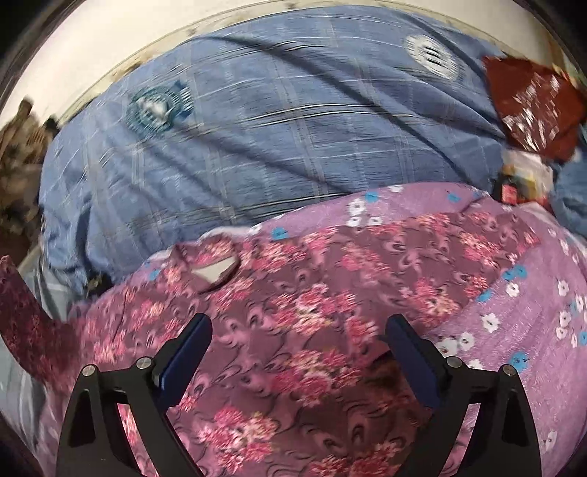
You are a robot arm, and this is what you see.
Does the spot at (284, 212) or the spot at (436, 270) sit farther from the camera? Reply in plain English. Seen from the camera, of the spot at (284, 212) and the spot at (436, 270) the further one is the spot at (284, 212).
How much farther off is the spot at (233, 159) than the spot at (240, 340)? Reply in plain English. Along the optical axis, the spot at (233, 159) is offset behind the spot at (240, 340) by 4.5 inches.
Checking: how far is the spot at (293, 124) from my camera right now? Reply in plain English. Along the camera's viewing axis, the spot at (293, 124) is 11.5 inches out.
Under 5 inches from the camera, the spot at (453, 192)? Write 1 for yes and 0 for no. 0
